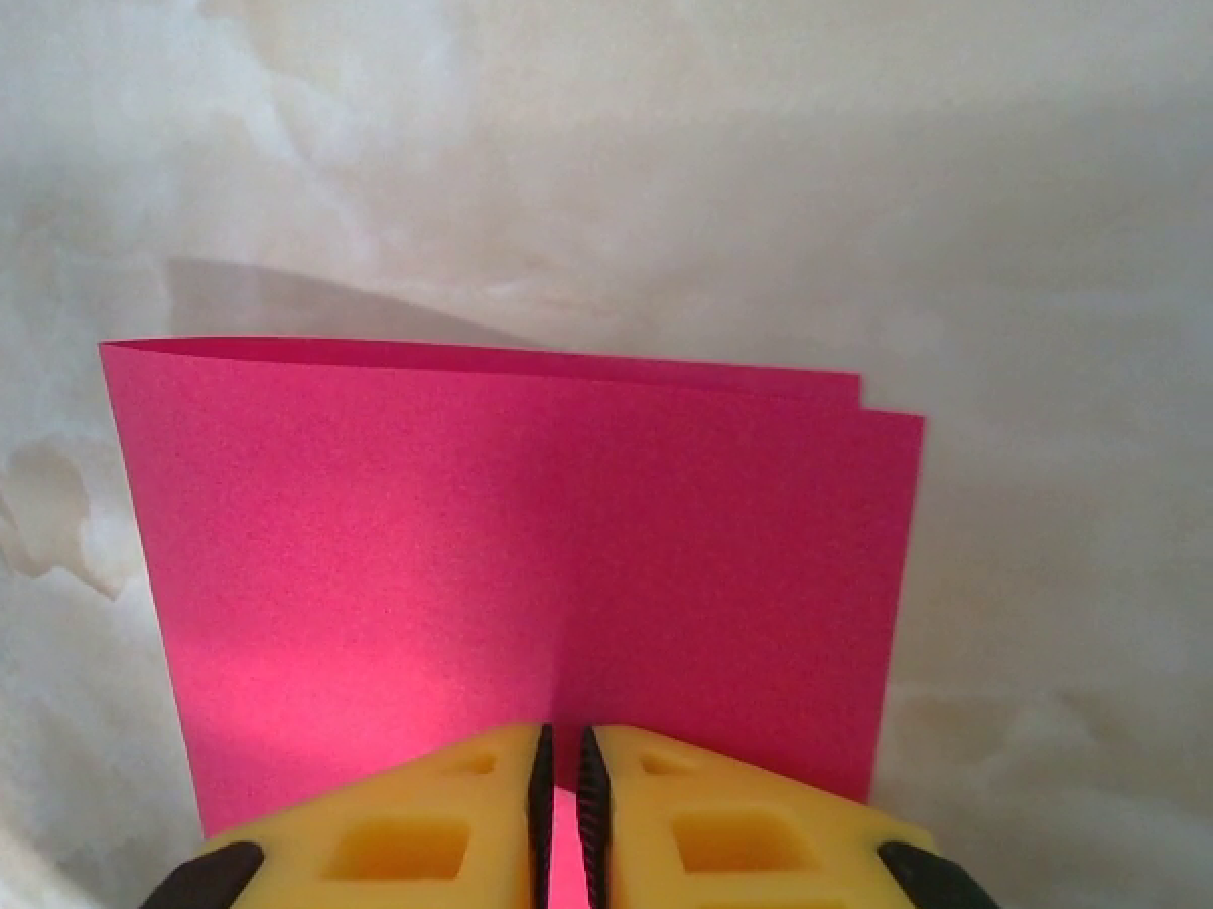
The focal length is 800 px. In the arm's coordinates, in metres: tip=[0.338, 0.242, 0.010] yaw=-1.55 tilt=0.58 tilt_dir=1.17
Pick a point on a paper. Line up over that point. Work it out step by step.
Paper: at (414, 547)
Spot straight below the gripper: (573, 759)
Offset right in the picture ≈ -0.018 m
Offset up in the picture ≈ 0.024 m
Picture right, in the arm's axes = (cos(yaw), sin(yaw)) = (cos(-1.55), sin(-1.55)) = (0.021, -1.000)
Picture up, in the arm's axes = (-sin(yaw), cos(yaw)) = (1.000, 0.021)
Move = offset right × picture right + offset up × picture up = -0.018 × (0.021, -1.000) + 0.024 × (1.000, 0.021) = (0.024, 0.019) m
New position = tip + move = (0.338, 0.242) + (0.024, 0.019) = (0.362, 0.261) m
Distance to move = √(0.024² + 0.019²) = 0.031 m
Already lined up (within 0.02 m)? 0.031 ≥ 0.02, so no
